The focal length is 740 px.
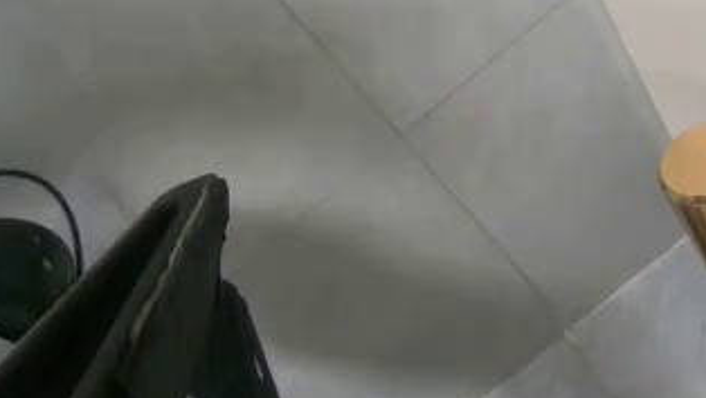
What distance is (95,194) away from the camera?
64.5 cm

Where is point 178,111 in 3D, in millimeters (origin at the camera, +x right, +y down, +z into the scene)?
(-135, -69, 610)

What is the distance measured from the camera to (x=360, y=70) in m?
0.610

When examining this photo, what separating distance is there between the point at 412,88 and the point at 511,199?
17.4 centimetres

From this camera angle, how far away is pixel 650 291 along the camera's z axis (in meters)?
0.841

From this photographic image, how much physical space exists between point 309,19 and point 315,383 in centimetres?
42.8

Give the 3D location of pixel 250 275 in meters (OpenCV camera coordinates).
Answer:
(-0.095, 0.074, 0.725)

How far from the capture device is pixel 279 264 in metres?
0.725

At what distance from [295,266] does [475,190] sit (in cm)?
19.1

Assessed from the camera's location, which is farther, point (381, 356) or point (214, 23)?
point (381, 356)

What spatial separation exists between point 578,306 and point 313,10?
1.604 ft

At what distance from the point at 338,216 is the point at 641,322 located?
0.403 meters

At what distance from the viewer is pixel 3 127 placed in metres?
0.594

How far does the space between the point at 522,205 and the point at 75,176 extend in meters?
0.411

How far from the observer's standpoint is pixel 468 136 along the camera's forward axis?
2.211 ft

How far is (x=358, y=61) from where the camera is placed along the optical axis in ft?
1.989

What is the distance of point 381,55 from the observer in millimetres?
607

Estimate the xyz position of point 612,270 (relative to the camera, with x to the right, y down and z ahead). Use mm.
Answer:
(303, 84, 819)

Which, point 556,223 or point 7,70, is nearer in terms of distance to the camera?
point 7,70

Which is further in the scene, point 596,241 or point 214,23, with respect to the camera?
point 596,241

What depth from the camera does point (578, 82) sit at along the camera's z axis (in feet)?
2.183
